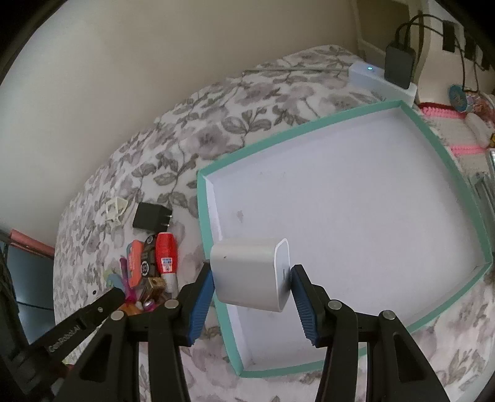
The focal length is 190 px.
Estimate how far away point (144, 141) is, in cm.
37.3
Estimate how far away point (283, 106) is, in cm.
24.4
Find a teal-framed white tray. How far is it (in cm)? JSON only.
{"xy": [373, 235], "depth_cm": 15.3}
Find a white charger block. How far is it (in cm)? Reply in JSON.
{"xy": [251, 270], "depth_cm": 9.5}
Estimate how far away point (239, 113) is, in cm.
26.1
